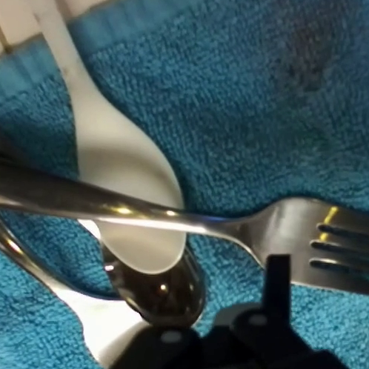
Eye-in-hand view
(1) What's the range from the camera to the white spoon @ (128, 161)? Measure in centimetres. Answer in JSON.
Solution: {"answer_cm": 18.7}
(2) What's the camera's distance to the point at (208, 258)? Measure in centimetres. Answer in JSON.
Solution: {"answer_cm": 18.9}
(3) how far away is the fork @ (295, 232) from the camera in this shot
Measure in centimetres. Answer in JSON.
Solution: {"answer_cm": 17.6}
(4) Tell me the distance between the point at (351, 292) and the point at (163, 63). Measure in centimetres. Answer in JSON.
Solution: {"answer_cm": 9.8}
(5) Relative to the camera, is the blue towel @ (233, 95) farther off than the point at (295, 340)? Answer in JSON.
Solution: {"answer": true}
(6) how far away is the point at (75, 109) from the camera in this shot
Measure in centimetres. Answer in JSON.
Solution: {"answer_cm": 19.2}
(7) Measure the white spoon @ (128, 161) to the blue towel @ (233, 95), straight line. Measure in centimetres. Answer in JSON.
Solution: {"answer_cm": 4.1}
